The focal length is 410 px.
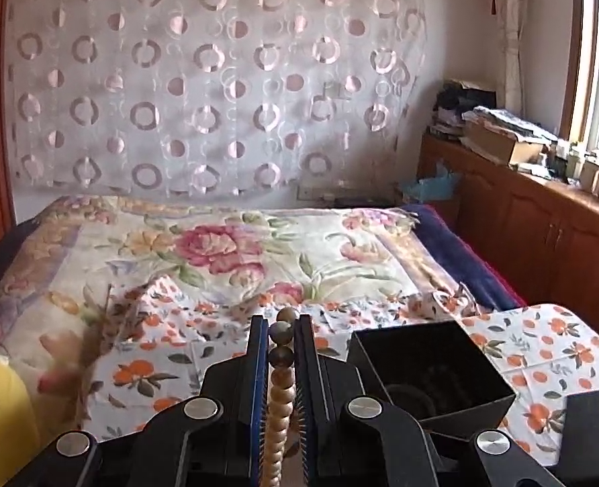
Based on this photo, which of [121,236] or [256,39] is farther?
[256,39]

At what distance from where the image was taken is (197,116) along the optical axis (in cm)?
202.4

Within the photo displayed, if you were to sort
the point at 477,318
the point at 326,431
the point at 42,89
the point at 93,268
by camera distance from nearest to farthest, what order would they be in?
the point at 326,431
the point at 477,318
the point at 93,268
the point at 42,89

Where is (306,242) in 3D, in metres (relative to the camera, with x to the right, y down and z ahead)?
(0.023, -0.002, 1.341)

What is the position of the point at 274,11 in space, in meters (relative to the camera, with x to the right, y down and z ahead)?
(-0.120, -1.189, 1.879)

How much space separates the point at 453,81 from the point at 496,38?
1.329 ft

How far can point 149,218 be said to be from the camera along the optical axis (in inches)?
53.24

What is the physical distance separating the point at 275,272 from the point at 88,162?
4.611 feet

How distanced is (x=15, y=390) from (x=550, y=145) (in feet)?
7.336

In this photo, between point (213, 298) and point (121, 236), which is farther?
point (121, 236)

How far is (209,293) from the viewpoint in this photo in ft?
3.409

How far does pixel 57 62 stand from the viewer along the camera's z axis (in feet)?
5.531

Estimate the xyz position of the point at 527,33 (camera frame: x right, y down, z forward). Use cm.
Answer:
(133.9, -118.9, 190.2)

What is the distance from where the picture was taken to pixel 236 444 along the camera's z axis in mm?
75

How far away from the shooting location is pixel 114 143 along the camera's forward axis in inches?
77.02

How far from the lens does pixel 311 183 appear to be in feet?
7.706

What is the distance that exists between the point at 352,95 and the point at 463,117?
0.643 m

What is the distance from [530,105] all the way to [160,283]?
215.5cm

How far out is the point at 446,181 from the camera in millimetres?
2063

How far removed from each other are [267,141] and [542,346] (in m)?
1.900

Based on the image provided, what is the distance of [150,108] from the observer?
1.935 m

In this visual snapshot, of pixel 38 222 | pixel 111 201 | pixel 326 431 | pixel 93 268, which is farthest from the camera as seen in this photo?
pixel 111 201
